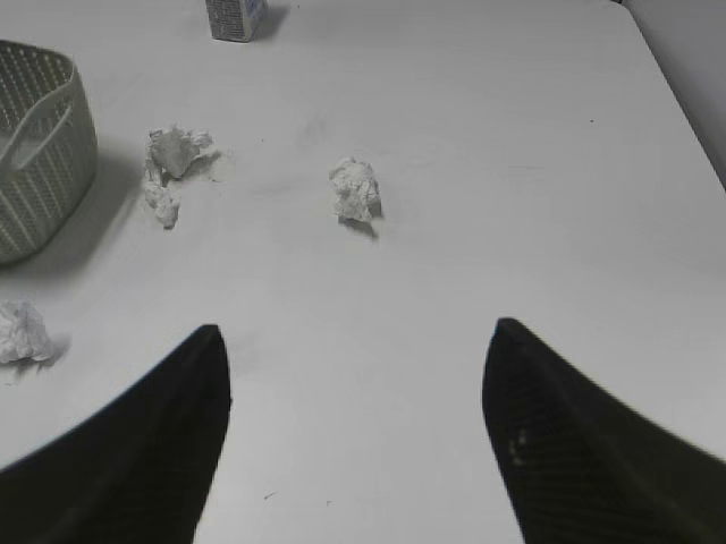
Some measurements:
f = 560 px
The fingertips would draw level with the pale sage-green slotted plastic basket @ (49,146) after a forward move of 242 mm.
